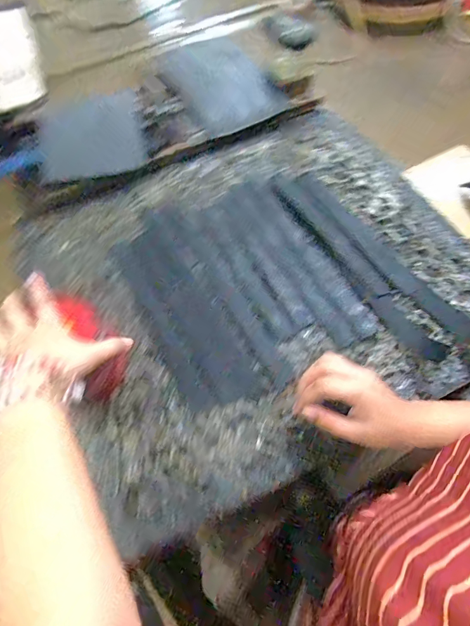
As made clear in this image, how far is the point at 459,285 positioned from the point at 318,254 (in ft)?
0.61

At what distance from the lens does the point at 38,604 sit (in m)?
0.23

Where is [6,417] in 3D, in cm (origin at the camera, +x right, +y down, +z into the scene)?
(-16.0, 7.4, 28.8)

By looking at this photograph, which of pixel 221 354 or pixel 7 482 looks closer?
pixel 7 482

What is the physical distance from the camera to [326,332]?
47.2cm

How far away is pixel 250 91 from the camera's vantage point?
2.225 feet

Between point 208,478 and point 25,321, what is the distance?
237 millimetres

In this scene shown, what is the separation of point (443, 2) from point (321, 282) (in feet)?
2.40

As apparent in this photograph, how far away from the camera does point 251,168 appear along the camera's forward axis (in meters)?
0.64

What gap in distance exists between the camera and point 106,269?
1.839ft

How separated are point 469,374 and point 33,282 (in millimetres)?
484

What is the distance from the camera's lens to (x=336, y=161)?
0.63 m

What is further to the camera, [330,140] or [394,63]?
[394,63]

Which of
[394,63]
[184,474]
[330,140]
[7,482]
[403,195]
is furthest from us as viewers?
[394,63]

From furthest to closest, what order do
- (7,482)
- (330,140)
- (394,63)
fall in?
(394,63) > (330,140) > (7,482)

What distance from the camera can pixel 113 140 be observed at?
650 mm

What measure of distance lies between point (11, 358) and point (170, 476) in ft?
0.63

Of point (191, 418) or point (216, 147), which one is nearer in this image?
point (191, 418)

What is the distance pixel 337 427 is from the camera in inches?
14.25

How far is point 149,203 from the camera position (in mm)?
607

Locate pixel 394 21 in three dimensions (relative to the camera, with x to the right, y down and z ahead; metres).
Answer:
(0.351, -0.636, 0.853)

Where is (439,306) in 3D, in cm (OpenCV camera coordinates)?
(25.4, -0.8, 46.9)

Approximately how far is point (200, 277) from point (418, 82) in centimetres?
69.6
